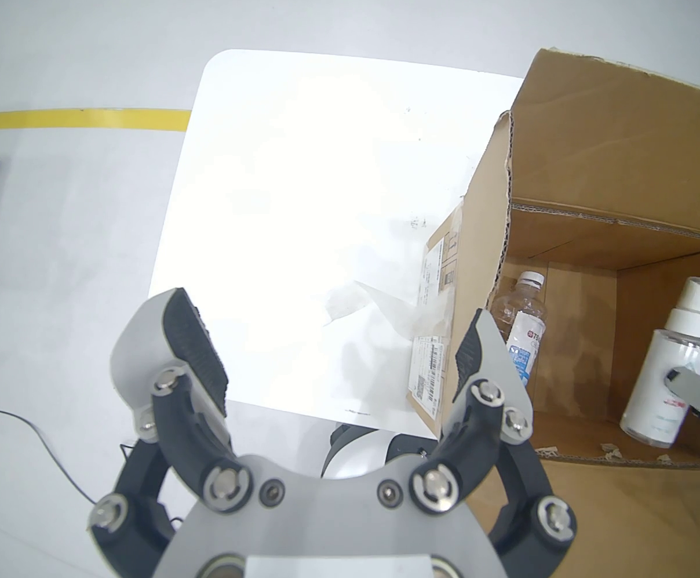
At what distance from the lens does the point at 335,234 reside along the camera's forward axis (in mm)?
431

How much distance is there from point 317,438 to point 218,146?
936 mm

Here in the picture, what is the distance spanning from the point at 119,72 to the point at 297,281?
1584mm

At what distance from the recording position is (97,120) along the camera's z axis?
3.697ft

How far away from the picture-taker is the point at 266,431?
38.29 inches

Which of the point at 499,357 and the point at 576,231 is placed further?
the point at 576,231

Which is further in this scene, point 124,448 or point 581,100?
point 124,448

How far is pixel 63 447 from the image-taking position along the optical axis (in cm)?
95.0

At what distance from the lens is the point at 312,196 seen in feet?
1.437

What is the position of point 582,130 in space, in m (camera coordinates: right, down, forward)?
(0.174, -0.118, 0.204)

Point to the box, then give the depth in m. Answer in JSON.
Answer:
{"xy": [581, 180], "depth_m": 0.239}

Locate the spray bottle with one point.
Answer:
(651, 389)

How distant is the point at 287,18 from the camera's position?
1154 millimetres

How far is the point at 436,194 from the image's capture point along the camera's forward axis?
0.437 metres

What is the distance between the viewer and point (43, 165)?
1093 millimetres

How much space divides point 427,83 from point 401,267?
0.313 meters

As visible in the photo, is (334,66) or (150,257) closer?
(334,66)

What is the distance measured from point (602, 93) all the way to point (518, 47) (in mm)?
1389

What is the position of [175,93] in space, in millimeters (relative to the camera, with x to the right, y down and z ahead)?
(-763, -859, 1135)
